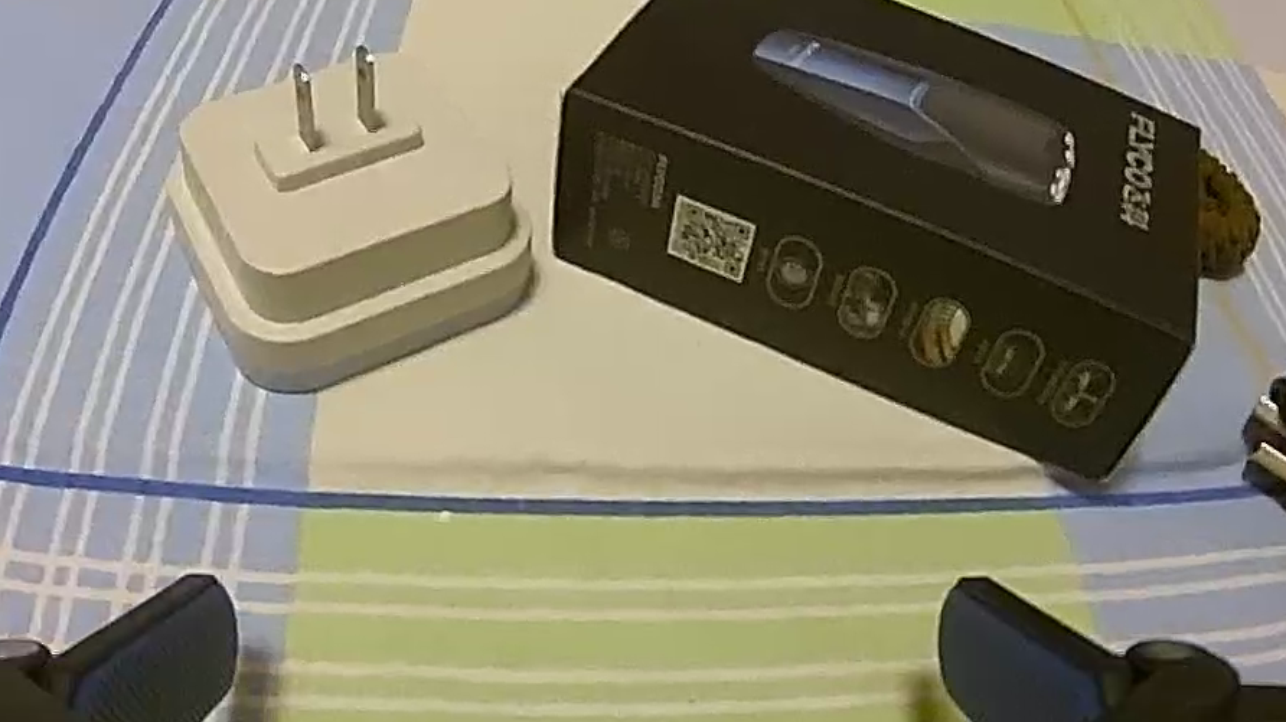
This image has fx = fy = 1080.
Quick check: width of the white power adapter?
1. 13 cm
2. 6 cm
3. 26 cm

2.

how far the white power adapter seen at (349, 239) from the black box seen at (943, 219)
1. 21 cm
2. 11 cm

2.

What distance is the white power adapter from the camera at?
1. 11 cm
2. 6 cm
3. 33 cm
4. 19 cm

4.

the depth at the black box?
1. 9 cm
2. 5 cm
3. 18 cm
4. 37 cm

3.

